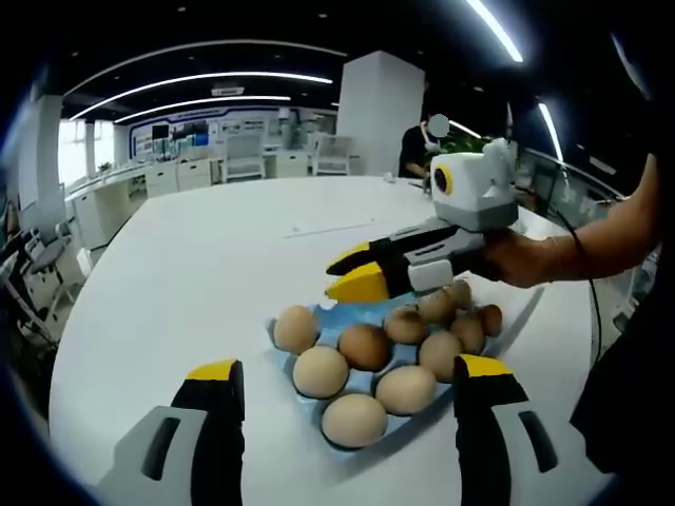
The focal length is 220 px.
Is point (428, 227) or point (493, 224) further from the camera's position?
point (428, 227)

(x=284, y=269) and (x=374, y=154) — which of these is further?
(x=374, y=154)

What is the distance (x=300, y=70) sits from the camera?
370.5cm

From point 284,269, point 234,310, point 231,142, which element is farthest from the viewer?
point 231,142

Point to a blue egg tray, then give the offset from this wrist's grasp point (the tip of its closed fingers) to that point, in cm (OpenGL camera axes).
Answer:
(327, 322), offset (-1.5, -1.7, -10.0)

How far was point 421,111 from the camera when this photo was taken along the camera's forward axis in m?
3.021

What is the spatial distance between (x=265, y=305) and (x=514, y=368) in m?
0.327

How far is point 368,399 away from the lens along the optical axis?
0.424 ft

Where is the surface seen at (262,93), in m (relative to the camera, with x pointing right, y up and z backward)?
(-2.317, 4.580, -4.716)

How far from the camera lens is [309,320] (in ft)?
0.635

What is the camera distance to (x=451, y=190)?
0.170 meters

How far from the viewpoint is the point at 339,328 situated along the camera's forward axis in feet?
0.737

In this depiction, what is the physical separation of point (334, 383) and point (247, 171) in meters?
2.524

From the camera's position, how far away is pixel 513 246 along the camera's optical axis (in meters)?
0.164

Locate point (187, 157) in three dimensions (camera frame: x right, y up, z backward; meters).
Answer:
(-1.767, 1.113, -1.866)

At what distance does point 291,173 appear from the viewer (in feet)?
8.214

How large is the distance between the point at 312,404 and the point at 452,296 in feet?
0.643

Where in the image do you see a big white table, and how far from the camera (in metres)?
(190, 264), 0.317 metres

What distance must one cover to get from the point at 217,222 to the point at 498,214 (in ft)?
1.785
